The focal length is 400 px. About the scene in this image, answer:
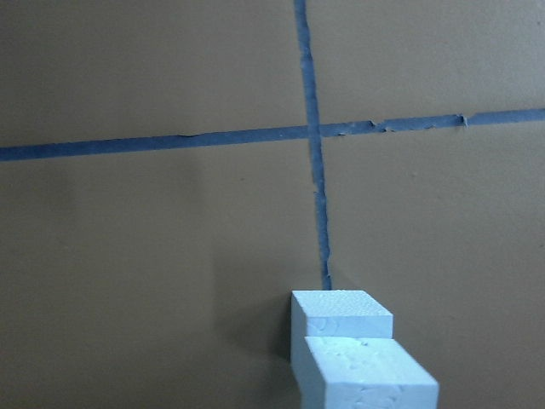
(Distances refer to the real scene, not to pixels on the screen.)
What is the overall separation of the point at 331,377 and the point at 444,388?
18.6 cm

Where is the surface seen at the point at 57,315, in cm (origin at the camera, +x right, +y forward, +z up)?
(-16.1, 29.6, -8.1)

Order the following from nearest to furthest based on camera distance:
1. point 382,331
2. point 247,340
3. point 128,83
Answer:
point 382,331 → point 128,83 → point 247,340

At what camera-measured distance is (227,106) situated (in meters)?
0.301

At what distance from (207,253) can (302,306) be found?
0.275 ft

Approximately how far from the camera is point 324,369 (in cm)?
22.0

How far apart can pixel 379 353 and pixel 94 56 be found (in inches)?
11.03

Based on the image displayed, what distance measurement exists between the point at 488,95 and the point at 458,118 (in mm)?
32

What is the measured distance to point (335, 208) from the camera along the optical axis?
0.317 metres

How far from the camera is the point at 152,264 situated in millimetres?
302

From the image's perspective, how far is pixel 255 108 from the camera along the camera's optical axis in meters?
0.303

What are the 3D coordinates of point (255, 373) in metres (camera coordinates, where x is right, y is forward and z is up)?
(-0.014, 0.318, -0.134)

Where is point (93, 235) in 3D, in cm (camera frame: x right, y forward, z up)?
(-13.4, 29.5, -2.1)

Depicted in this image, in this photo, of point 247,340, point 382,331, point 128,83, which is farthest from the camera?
point 247,340

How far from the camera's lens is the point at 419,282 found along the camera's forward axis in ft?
1.086

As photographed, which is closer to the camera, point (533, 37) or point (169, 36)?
point (169, 36)

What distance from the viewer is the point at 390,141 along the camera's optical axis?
31.9cm

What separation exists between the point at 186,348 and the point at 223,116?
0.182 meters

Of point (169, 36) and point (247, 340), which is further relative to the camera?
point (247, 340)

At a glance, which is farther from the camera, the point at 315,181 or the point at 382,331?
the point at 315,181

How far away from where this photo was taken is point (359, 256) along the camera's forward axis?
323 millimetres

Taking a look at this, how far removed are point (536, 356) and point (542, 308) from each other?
4.3cm

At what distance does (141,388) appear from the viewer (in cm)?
30.8
